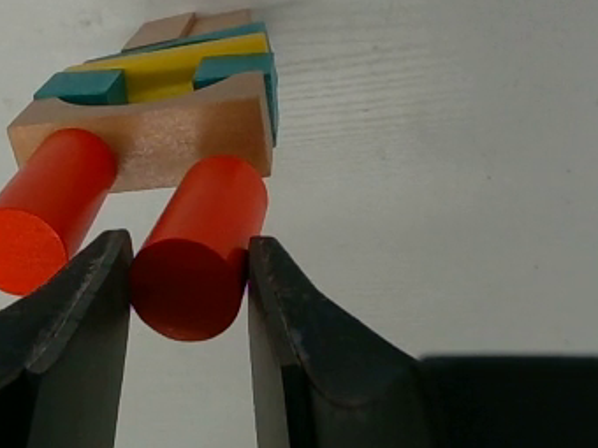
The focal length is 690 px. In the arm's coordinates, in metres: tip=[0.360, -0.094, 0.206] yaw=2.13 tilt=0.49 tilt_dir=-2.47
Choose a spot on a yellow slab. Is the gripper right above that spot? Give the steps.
Yellow slab: at (159, 74)
Where the gripper would land: (191, 247)
Gap right in the image ≈ -0.021 m
Gap up in the image ≈ 0.012 m
Image right, in the arm's axes = (cos(yaw), sin(yaw)) = (cos(2.13), sin(2.13)) = (-0.531, 0.848)
Image up, in the arm's axes = (-sin(yaw), cos(yaw)) = (-0.848, -0.531)
Move = gap right × image right + gap up × image up = -0.021 × (-0.531, 0.848) + 0.012 × (-0.848, -0.531) = (0.001, -0.024) m
Goal = tip + move = (0.360, -0.094) + (0.001, -0.024) = (0.361, -0.118) m
Length of the move = √(0.001² + (-0.024)²) = 0.024 m
Lined up (within 0.02 m)? 0.024 ≥ 0.02, so no
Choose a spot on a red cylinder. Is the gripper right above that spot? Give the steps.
Red cylinder: at (37, 220)
Where the gripper would land: (191, 247)
Gap right in the image ≈ -0.034 m
Gap up in the image ≈ 0.004 m
Image right, in the arm's axes = (cos(yaw), sin(yaw)) = (cos(2.13), sin(2.13)) = (-0.531, 0.848)
Image up, in the arm's axes = (-sin(yaw), cos(yaw)) = (-0.848, -0.531)
Move = gap right × image right + gap up × image up = -0.034 × (-0.531, 0.848) + 0.004 × (-0.848, -0.531) = (0.015, -0.031) m
Goal = tip + move = (0.360, -0.094) + (0.015, -0.031) = (0.375, -0.125) m
Length of the move = √(0.015² + (-0.031)²) = 0.034 m
Lined up (within 0.02 m)? 0.034 ≥ 0.02, so no
